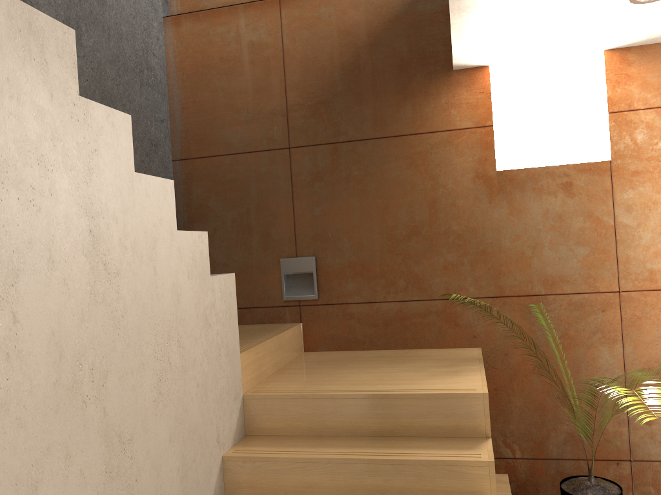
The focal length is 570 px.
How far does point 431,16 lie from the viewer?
130 inches

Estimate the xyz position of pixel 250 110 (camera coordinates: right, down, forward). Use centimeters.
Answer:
(-50, -86, 357)

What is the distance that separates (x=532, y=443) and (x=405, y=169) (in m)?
1.71

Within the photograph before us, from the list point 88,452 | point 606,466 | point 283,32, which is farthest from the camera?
point 283,32

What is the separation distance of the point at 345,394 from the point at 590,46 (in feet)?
7.27

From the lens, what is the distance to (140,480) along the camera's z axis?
1.73 meters

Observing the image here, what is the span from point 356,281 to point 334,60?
1338mm

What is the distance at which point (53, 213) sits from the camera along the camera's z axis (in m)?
1.43

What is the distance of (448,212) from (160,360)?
1.97 m

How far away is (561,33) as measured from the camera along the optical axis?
281 cm

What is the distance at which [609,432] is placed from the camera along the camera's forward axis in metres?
3.12

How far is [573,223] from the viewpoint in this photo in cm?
315

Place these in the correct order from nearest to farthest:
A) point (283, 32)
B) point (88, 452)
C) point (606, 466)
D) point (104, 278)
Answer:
point (88, 452), point (104, 278), point (606, 466), point (283, 32)

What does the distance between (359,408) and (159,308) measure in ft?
3.23

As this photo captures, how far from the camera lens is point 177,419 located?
1966 mm

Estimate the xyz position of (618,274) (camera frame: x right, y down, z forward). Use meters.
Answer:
(1.56, 0.15, 3.10)

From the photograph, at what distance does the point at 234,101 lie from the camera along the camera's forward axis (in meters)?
3.59

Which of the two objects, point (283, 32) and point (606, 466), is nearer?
point (606, 466)

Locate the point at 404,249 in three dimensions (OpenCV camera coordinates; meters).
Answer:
(0.43, 0.01, 3.36)

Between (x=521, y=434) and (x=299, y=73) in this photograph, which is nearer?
(x=521, y=434)

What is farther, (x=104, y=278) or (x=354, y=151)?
(x=354, y=151)

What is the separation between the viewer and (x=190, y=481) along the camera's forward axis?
79.7 inches

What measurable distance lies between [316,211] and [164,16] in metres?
1.64
